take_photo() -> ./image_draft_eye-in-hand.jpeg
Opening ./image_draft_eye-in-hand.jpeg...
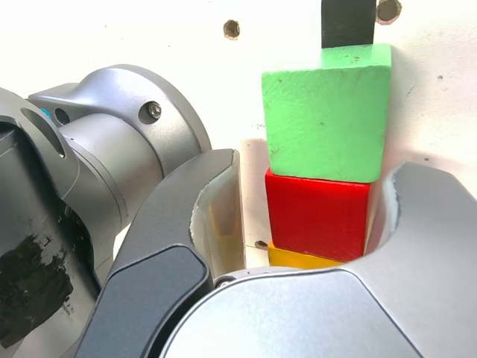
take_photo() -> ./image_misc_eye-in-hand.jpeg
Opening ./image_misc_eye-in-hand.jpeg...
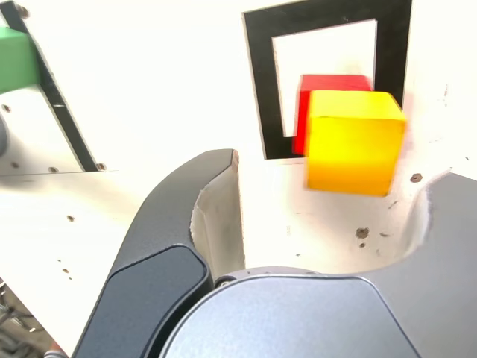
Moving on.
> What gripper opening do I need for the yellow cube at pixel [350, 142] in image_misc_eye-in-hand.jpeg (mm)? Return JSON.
{"value_mm": 40}
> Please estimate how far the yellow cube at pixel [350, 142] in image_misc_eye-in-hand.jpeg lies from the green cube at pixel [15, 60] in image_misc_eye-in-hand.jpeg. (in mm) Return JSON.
{"value_mm": 255}
